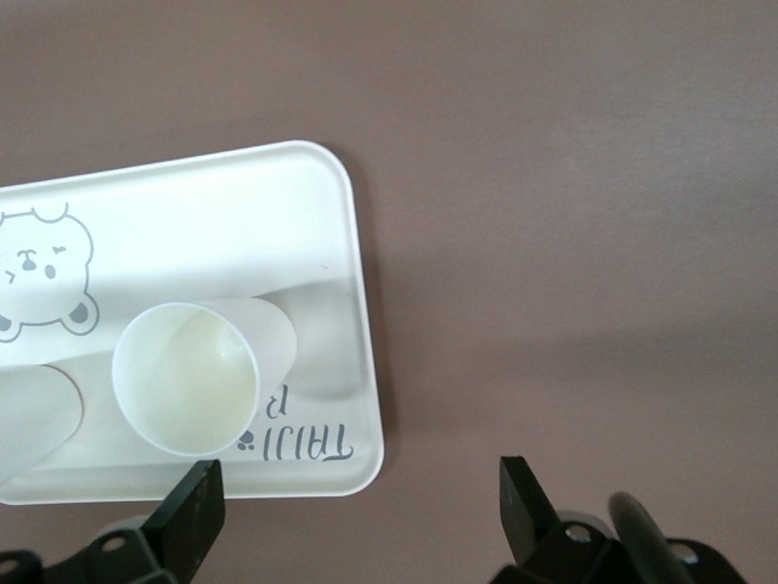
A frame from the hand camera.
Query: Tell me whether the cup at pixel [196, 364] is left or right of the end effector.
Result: Left, no doubt.
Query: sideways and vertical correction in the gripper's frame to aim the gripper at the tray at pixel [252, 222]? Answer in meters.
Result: To center the tray at pixel [252, 222] on the tool axis, the gripper moves 0.075 meters to the left and 0.089 meters up.
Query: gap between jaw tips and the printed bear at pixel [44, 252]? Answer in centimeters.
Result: Something like 29.0 centimeters.
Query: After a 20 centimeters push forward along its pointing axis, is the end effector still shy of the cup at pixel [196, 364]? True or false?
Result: False.
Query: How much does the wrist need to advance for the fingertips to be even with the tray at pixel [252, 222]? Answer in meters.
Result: Roughly 0.143 meters ahead of the tips.
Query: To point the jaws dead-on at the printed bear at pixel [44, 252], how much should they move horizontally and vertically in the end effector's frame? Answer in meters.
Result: You'd move 0.226 meters to the left and 0.070 meters up.
